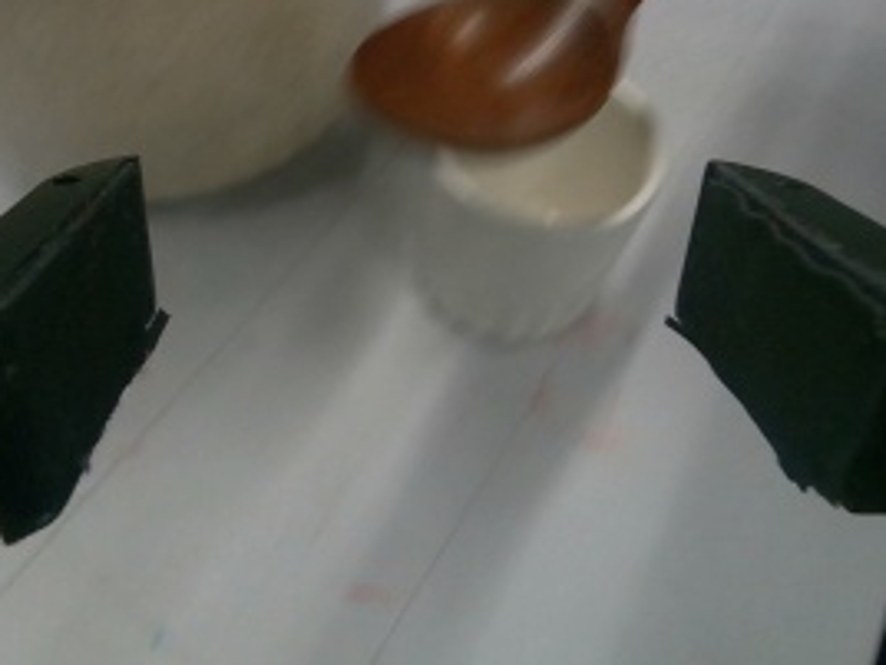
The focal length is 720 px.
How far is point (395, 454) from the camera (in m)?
0.219
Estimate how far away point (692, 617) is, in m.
0.195
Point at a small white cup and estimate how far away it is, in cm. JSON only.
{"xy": [527, 223], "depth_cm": 17.8}
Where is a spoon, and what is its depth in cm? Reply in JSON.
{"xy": [484, 74], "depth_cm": 15.3}
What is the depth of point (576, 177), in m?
0.221
